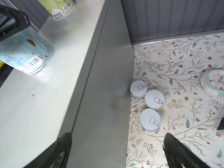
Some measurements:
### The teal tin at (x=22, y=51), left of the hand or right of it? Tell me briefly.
Left!

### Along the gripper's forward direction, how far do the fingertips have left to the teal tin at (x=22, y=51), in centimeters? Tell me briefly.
Close to 10.4 cm.

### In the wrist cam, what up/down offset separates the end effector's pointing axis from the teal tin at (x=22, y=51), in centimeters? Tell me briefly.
6.0 cm up relative to the gripper axis.

